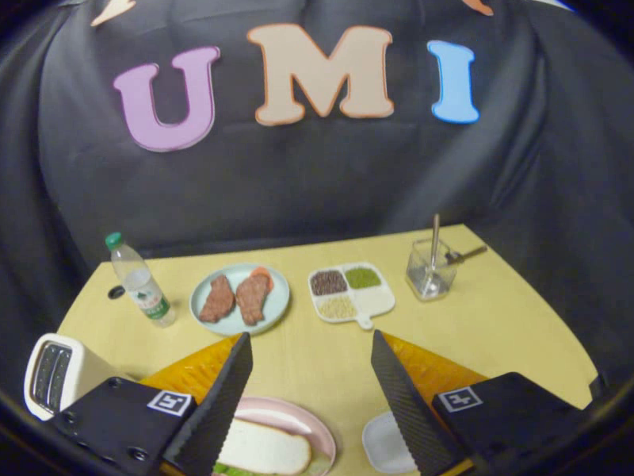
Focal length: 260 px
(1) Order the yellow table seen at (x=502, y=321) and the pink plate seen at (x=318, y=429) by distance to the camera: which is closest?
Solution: The pink plate.
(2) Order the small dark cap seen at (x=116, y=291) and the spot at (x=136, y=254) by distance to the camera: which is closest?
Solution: The spot at (x=136, y=254).
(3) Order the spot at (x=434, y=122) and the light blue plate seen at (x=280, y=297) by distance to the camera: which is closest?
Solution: The light blue plate seen at (x=280, y=297).
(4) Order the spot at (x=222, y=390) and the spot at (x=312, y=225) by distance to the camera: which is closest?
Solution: The spot at (x=222, y=390).
